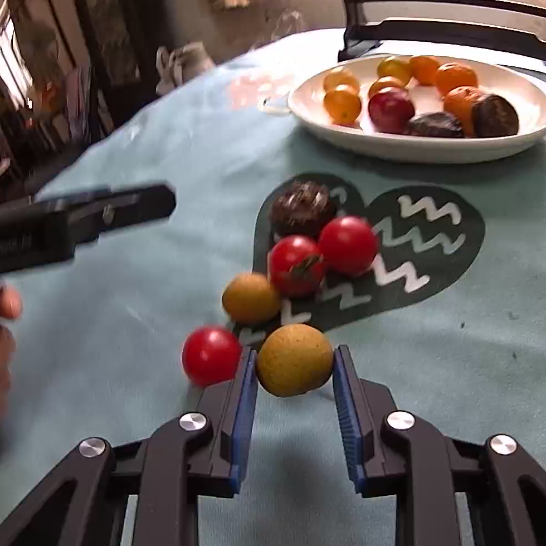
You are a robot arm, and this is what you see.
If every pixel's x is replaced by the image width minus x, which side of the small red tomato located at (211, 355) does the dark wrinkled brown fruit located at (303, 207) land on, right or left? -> left
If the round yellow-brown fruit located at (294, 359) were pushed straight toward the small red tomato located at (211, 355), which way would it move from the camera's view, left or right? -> left
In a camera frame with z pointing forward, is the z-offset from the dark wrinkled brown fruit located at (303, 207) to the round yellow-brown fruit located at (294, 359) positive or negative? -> negative
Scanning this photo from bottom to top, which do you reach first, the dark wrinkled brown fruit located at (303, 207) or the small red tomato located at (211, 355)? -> the small red tomato
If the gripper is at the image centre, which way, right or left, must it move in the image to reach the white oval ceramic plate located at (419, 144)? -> right
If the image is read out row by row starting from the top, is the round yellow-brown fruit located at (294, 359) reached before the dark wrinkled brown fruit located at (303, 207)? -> no
